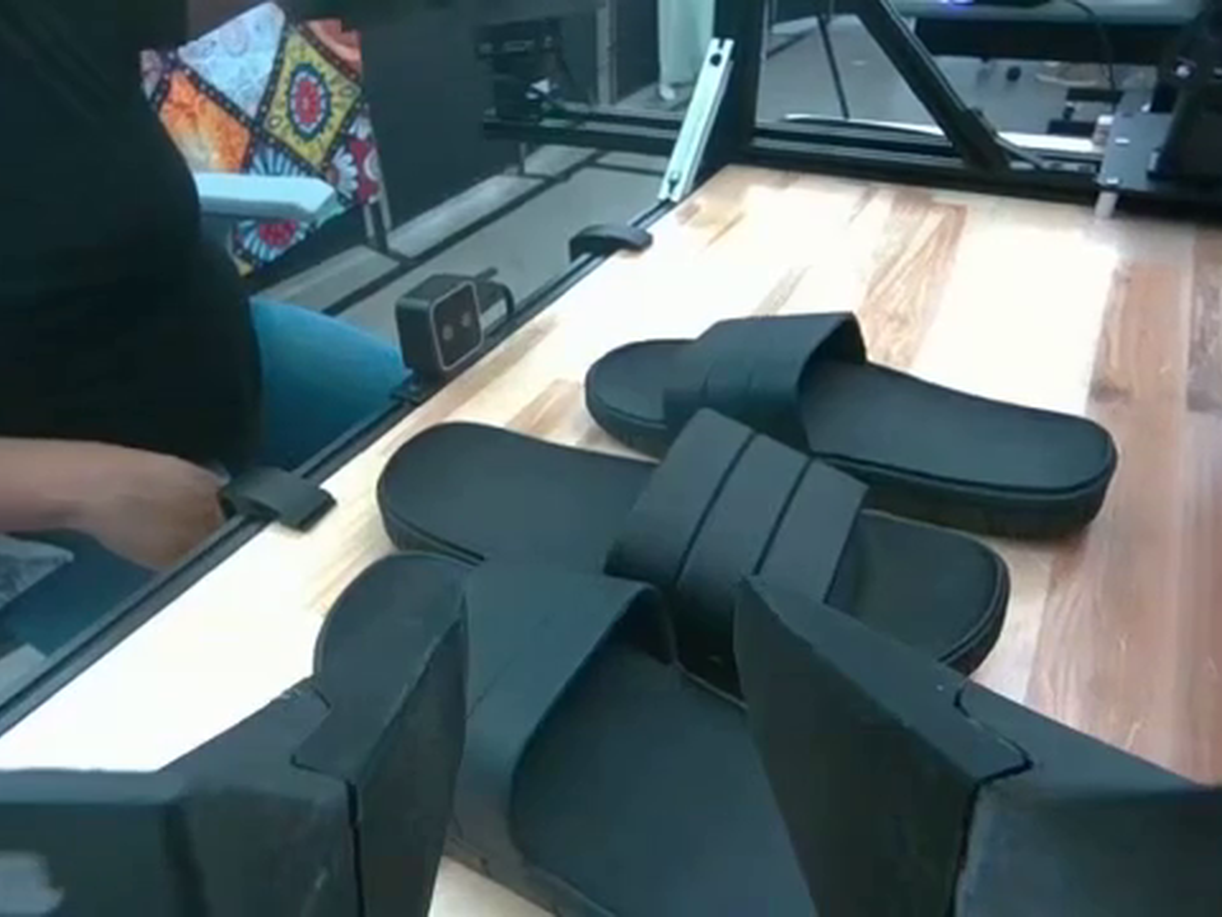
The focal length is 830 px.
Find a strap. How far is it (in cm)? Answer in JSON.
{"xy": [737, 373], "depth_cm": 37.9}
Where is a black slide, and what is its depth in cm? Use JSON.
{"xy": [986, 467], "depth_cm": 35.4}
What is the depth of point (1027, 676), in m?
0.299
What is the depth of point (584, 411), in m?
0.458
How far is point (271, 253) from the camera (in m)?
2.673
